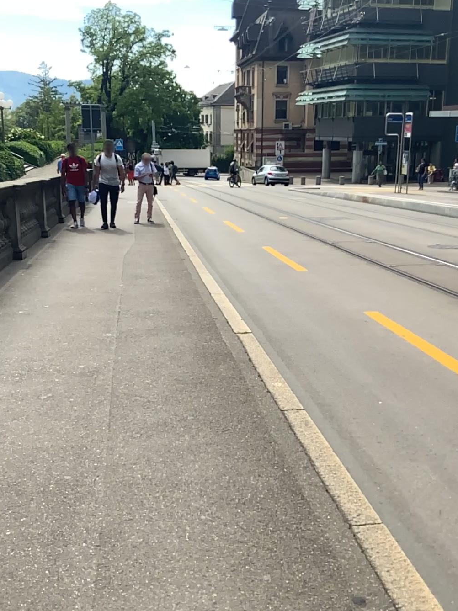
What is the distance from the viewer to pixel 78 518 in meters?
2.95

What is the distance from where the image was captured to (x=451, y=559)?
2883mm

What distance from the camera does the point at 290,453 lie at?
3685mm

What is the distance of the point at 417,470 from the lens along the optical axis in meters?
3.72

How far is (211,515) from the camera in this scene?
3010 millimetres

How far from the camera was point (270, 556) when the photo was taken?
2.70m

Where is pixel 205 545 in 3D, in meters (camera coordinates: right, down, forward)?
(-0.09, 0.92, 2.77)

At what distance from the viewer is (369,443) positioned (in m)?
4.09

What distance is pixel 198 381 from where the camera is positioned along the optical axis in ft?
15.9

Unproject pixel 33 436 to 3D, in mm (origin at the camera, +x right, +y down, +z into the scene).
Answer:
(-1034, 694, 3836)

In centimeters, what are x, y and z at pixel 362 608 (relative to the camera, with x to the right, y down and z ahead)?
(44, 100, 240)

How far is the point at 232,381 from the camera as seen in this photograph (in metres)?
4.87
